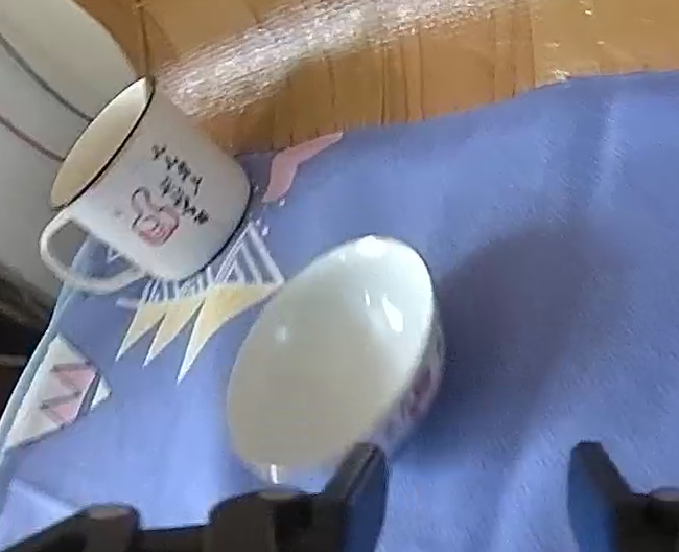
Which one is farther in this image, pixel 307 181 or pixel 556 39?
pixel 307 181

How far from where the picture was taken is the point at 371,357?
26.8cm

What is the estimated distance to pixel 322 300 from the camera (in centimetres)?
28.9

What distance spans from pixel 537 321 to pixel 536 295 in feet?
0.04

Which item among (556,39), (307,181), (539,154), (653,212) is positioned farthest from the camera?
(307,181)

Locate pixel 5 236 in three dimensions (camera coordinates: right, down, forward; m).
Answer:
(-0.296, -0.034, 0.643)

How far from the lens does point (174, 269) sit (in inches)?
17.38

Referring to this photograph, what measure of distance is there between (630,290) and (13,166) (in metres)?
0.57

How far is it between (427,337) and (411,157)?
15.0cm

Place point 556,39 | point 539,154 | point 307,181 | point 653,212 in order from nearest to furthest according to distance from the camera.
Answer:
1. point 653,212
2. point 539,154
3. point 556,39
4. point 307,181

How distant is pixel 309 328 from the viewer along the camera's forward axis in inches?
11.40

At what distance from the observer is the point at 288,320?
295 millimetres

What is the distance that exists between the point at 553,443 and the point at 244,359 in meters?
0.12

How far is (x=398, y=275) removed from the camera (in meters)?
0.26

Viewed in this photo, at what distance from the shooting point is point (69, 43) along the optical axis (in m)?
0.57

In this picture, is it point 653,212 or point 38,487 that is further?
point 38,487

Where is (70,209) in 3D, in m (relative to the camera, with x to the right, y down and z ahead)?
(-0.151, -0.036, 0.417)

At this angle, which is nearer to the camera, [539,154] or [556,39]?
[539,154]

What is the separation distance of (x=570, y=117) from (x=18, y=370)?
54.5cm

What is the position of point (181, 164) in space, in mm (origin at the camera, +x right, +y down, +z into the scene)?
(-88, -61, 421)

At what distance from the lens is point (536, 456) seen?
22.4 centimetres

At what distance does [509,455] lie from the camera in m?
0.23

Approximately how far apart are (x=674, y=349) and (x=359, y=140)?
22.3 centimetres
